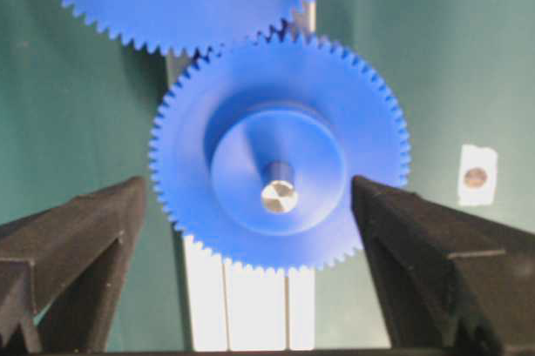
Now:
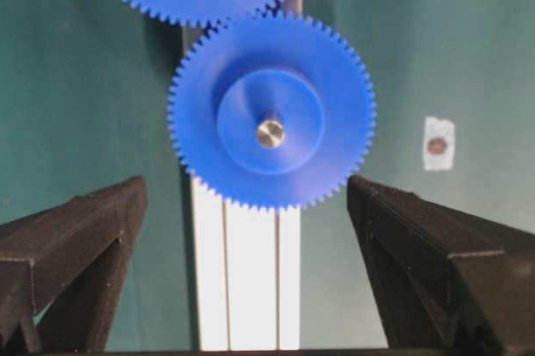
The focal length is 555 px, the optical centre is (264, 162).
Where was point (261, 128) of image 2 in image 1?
[267, 190]
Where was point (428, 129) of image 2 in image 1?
[465, 159]
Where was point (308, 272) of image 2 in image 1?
[323, 322]
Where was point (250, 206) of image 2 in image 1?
[254, 267]
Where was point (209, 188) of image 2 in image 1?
[204, 247]
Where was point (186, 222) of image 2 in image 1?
[181, 270]
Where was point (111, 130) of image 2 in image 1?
[88, 168]
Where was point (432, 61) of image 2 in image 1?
[472, 80]
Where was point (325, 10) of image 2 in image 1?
[342, 23]
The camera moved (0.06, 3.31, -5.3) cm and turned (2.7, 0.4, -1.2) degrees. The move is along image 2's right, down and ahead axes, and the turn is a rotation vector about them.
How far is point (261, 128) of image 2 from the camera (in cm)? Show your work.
Same point in image 1: (267, 190)
Lens distortion: small
Without the rotation = (267, 190) rotated by (-2.7, -0.4, 1.2) degrees = (262, 216)
Disparity in y = 216 − 128 = 88 px
Pixels from centre = 216 − 162 = 54 px
Depth = (focal length × move down − pixels from centre × move ahead) / disparity = (555 × 3.31 − 54 × (-5.3)) / 88 = (1837.05 − (-286.2)) / 88 = 2123.25 / 88 = 24.1 cm
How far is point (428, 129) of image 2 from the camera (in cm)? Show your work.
Same point in image 1: (465, 159)
Lens distortion: small
Without the rotation = (465, 159) rotated by (-2.7, -0.4, 1.2) degrees = (461, 189)
Disparity in y = 189 − 129 = 60 px
Pixels from centre = 189 − 162 = 27 px
Depth = (focal length × move down − pixels from centre × move ahead) / disparity = (555 × 3.31 − 27 × (-5.3)) / 60 = (1837.05 − (-143.1)) / 60 = 1980.15 / 60 = 33.0 cm
